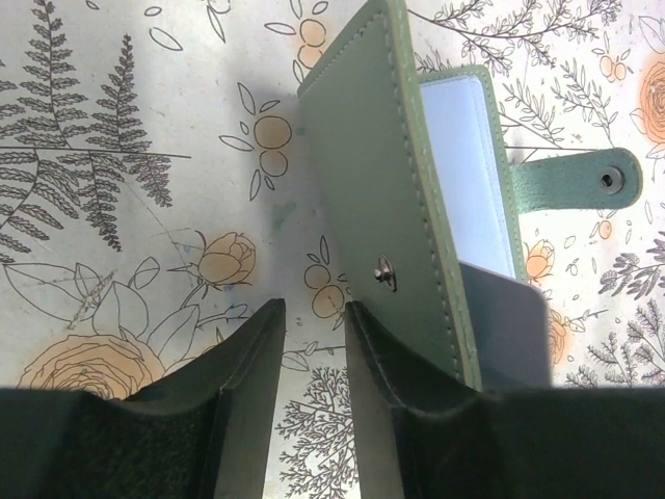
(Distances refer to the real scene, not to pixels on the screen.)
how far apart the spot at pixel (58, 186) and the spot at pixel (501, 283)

Around 11.6 cm.

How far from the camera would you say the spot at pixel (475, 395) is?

The camera is 7.7 cm from the spot at pixel (475, 395).

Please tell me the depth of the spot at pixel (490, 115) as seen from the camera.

About 17.5 cm from the camera.

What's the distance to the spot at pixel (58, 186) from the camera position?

Maybe 12.1 cm.

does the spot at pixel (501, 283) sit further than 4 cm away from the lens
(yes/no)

yes

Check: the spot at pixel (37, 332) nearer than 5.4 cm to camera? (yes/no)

no

